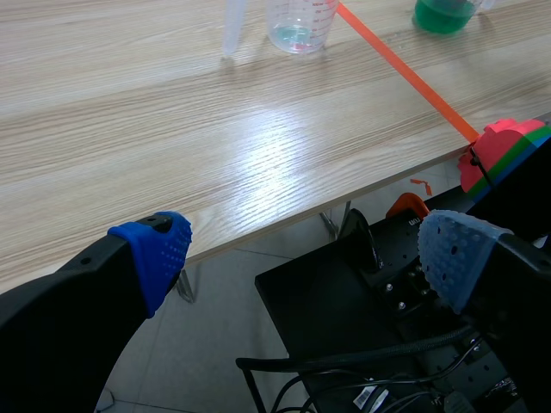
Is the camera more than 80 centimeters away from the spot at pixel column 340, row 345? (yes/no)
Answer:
No.
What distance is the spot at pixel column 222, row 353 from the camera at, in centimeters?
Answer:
88.9 centimeters.
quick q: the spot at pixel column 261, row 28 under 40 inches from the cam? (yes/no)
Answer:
Yes.
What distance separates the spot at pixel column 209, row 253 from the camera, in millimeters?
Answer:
267 millimeters.
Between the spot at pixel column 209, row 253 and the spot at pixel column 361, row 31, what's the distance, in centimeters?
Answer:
36.4 centimeters.
